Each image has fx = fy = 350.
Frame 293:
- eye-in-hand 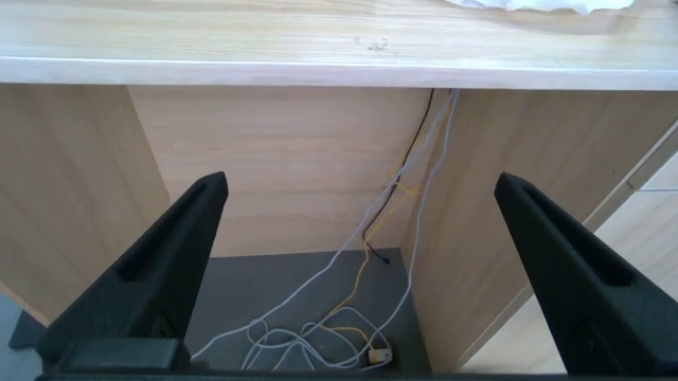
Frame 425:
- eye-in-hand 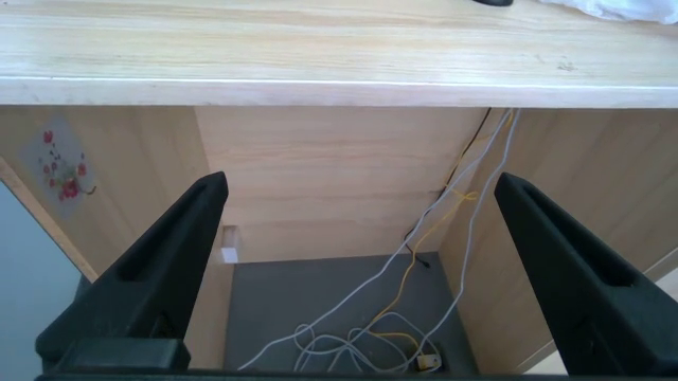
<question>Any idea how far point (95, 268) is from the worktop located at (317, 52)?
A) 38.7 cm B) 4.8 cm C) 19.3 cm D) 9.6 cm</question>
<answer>A</answer>
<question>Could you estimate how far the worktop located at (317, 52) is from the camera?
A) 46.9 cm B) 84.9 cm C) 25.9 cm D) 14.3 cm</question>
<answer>C</answer>
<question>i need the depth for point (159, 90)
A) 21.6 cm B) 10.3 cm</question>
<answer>A</answer>
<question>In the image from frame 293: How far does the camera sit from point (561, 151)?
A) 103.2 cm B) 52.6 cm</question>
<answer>B</answer>
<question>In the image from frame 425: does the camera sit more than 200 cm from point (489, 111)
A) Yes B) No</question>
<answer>B</answer>
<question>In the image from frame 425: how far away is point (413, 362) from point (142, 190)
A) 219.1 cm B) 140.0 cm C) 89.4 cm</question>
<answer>C</answer>
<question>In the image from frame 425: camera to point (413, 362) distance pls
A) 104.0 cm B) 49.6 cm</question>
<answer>A</answer>
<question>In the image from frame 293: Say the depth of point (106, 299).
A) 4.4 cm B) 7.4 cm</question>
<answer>B</answer>
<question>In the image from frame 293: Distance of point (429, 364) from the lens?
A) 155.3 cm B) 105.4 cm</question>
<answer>B</answer>
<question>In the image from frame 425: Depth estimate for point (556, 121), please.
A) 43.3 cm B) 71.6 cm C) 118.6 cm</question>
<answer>B</answer>
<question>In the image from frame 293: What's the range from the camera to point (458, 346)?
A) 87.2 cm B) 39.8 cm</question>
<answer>A</answer>
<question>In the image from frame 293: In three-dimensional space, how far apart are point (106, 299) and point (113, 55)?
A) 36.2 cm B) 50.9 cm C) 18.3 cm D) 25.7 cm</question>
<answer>D</answer>
